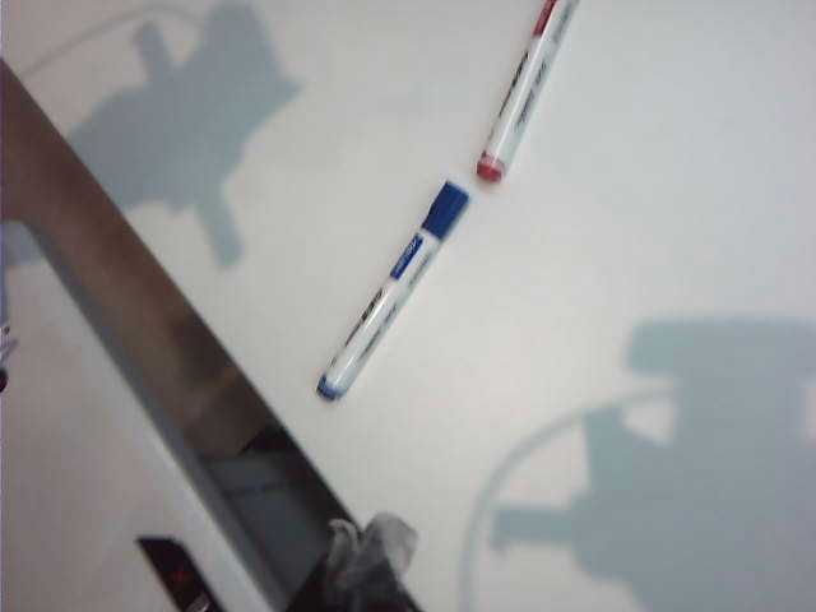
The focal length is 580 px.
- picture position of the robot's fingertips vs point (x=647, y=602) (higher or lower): higher
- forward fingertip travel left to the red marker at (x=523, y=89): 28.1cm
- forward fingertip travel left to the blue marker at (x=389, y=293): 22.9cm
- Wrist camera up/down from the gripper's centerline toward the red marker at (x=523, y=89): up
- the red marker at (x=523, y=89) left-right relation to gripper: right
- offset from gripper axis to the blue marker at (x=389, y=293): left: 1.1cm; down: 9.0cm
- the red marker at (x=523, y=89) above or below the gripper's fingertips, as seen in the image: above
